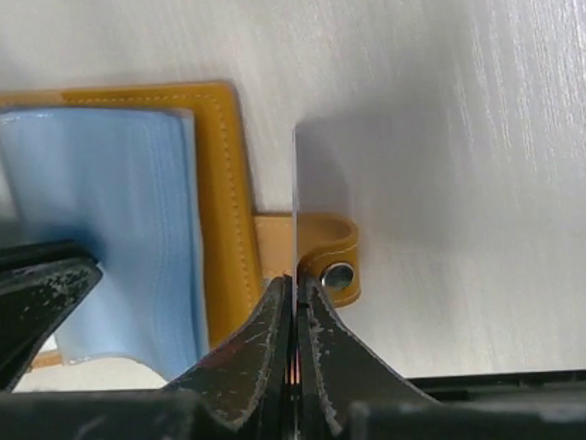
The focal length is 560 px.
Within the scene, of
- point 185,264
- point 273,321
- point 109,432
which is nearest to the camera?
point 109,432

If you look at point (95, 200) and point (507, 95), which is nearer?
point (507, 95)

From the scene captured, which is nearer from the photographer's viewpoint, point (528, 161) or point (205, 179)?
point (528, 161)

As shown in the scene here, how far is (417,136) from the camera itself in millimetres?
146

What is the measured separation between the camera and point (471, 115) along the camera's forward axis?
139 millimetres

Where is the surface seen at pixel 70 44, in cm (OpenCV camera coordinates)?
(-6.7, -5.2, 16.7)

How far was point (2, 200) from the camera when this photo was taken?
7.43 inches

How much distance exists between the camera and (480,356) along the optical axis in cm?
17.0

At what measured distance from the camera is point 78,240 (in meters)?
0.191

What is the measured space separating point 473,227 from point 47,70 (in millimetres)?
137

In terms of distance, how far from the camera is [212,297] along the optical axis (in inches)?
7.33

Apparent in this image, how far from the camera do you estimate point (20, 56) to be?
0.572 feet

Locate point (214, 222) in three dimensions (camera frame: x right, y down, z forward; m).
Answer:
(-0.024, 0.001, 0.174)

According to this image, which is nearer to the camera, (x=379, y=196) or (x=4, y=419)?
(x=4, y=419)

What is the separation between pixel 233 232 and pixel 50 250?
0.198 ft

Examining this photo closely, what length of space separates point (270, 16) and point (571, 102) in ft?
0.256

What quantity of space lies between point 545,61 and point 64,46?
135 millimetres

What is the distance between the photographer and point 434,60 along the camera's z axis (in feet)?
0.447

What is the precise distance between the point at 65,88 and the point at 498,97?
0.128 m

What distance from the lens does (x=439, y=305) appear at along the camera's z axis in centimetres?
16.7

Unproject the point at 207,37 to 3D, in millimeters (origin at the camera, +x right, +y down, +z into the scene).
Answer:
(-23, -50, 152)

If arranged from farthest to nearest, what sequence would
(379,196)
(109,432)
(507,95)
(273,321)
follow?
(379,196) → (507,95) → (273,321) → (109,432)

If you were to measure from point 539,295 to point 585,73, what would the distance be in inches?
2.46
